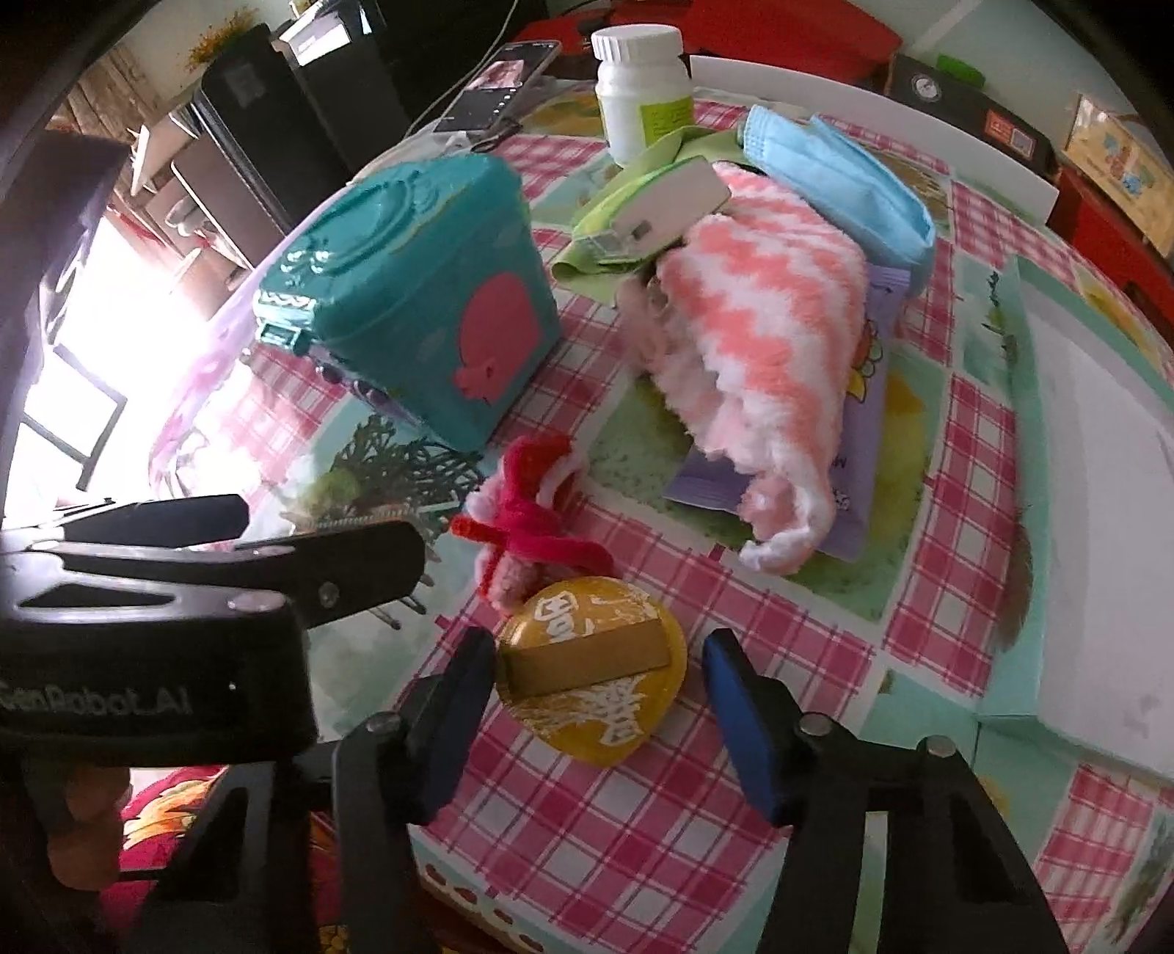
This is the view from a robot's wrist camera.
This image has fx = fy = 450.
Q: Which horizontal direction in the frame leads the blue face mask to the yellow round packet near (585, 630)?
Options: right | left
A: left
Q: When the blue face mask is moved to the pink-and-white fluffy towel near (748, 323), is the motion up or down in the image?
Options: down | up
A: down
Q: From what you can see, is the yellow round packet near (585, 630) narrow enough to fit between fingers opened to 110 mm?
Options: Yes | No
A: Yes
